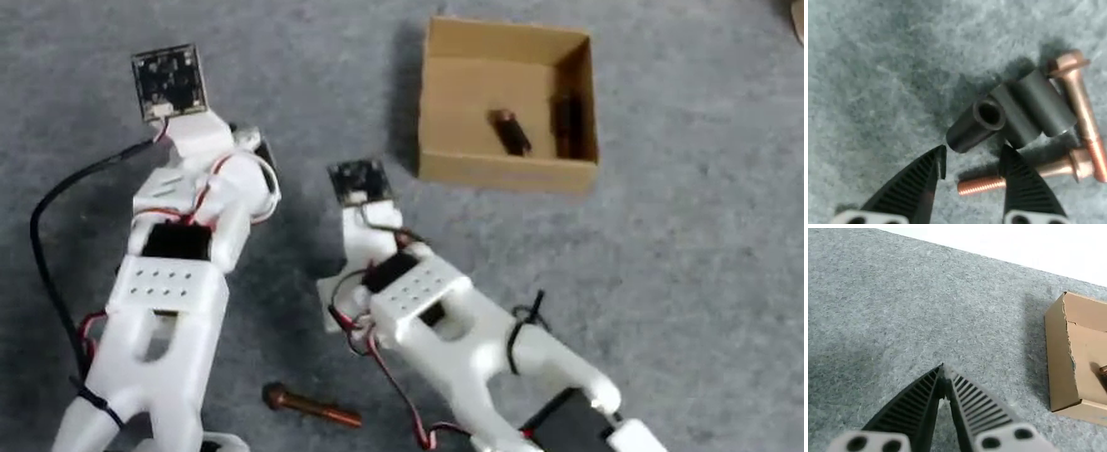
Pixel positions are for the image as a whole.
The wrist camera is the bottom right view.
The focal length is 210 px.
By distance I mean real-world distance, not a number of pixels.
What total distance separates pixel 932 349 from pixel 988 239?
213mm

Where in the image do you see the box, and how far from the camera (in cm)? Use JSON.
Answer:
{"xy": [1062, 363], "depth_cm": 24.1}

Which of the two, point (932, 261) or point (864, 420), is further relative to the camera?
point (932, 261)

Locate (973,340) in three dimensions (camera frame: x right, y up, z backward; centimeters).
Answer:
(2.1, -0.1, -27.3)

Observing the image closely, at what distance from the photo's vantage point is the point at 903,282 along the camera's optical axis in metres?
0.301

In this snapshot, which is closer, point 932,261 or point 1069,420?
point 1069,420

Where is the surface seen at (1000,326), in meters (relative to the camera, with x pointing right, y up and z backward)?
(0.060, 0.018, -0.294)

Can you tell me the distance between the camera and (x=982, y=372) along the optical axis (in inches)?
9.90

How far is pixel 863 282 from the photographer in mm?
287

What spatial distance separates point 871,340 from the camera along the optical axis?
0.245m

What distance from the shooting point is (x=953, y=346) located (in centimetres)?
26.3

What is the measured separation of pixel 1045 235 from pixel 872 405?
0.338 meters

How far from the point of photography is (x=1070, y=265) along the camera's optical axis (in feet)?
1.199

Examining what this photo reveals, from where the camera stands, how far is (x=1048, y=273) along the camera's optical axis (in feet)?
1.243

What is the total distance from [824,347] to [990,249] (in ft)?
0.944

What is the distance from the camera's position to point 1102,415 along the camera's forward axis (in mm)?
218

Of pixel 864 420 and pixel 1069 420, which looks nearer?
pixel 864 420

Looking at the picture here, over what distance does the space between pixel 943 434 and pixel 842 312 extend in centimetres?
18.6
